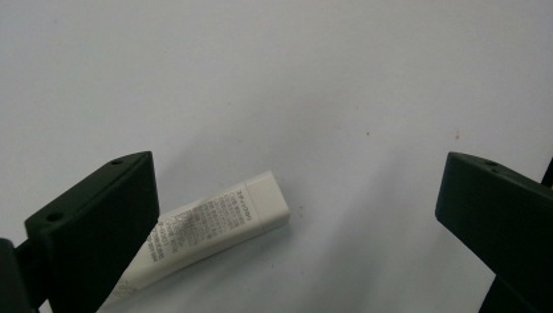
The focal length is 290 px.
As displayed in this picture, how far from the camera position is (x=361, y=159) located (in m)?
0.137

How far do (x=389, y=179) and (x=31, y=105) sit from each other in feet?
0.629

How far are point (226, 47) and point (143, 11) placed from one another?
0.203 feet

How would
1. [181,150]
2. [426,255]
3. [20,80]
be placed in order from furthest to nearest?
1. [20,80]
2. [181,150]
3. [426,255]

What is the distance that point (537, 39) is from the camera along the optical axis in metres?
0.158

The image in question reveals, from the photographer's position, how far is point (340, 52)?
16.0 cm

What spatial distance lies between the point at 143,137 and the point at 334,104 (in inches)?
3.90

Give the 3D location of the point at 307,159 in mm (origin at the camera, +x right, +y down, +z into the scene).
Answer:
(15, 2, 138)

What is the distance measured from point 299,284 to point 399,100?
0.335ft

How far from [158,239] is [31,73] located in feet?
0.453

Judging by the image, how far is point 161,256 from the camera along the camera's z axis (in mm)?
105

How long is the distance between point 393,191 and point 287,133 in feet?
0.186

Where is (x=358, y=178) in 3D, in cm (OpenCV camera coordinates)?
(3.8, 1.0, 13.4)

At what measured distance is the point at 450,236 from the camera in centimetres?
12.3

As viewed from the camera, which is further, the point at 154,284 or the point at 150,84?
the point at 150,84

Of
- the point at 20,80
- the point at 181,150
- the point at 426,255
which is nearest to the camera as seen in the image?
the point at 426,255

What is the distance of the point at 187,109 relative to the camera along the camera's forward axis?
0.151 meters

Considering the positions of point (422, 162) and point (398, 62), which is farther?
point (398, 62)

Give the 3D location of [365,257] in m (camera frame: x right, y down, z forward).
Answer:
(0.038, 0.043, 0.121)

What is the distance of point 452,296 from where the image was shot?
115 millimetres

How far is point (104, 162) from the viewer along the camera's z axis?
14.2 cm

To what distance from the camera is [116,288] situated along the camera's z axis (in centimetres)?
10.3
